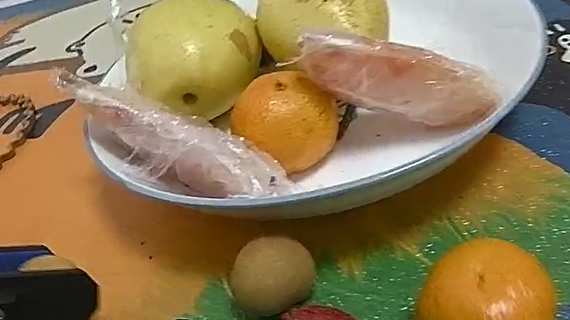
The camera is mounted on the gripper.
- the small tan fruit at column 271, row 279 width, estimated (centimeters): 3
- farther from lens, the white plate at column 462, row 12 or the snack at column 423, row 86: white plate
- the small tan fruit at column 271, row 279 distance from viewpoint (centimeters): 18
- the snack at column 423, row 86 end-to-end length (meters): 0.08
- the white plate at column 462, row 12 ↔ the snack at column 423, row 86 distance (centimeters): 9
